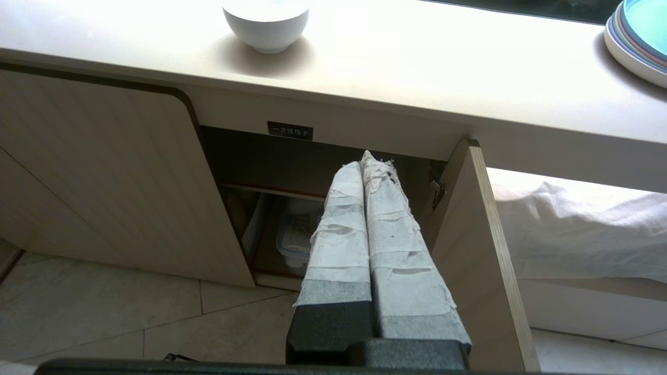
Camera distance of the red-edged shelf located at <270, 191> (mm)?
The red-edged shelf located at <270, 191> has a depth from the camera of 842 mm.
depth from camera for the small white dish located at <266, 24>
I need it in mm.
From where the picture was taken, the small white dish located at <266, 24> is about 387 mm away.
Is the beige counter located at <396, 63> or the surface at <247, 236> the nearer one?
Between the beige counter located at <396, 63> and the surface at <247, 236>, the lens is nearest to the beige counter located at <396, 63>.
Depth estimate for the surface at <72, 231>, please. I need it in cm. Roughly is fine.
In camera coordinates, the surface at <72, 231> has a depth of 94 cm.
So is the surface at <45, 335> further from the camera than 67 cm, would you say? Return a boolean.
True
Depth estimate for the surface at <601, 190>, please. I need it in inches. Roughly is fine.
The surface at <601, 190> lies at roughly 30 in from the camera.
